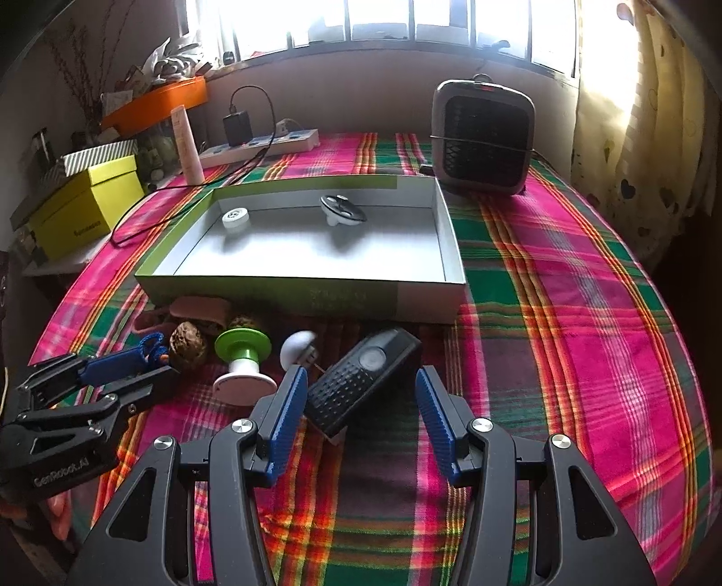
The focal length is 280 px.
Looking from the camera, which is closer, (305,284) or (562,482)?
(562,482)

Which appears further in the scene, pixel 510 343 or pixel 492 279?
pixel 492 279

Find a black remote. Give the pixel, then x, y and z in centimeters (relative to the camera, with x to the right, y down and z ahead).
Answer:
(361, 379), at (0.1, 3.5, 12.3)

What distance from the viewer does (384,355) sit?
0.13m

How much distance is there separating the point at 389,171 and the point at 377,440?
0.31 m

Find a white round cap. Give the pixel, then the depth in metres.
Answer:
(235, 218), 0.236 metres

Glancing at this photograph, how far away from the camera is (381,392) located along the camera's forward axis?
12.4 cm

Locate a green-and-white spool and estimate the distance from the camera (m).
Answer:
(242, 356), 0.133 m

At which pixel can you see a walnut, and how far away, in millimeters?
[187, 345], 143 millimeters

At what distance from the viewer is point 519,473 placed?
2.41 inches

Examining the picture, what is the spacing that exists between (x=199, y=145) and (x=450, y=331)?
723 millimetres

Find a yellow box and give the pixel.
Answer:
(86,203)

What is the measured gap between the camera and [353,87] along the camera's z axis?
0.47 metres

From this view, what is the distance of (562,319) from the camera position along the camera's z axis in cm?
16.1

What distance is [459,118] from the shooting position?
0.752 feet

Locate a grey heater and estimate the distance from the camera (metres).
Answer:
(483, 139), 0.236 metres

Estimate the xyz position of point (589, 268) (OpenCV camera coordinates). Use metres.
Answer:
(0.217, -0.032, 0.194)

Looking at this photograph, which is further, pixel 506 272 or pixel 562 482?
pixel 506 272

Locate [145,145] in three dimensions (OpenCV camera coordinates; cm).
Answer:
(-48.5, -35.8, 41.6)

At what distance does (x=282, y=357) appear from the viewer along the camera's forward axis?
0.453 feet

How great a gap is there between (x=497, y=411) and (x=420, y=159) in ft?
1.18

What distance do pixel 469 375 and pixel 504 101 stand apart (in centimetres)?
26.8

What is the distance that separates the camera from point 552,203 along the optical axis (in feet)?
0.92
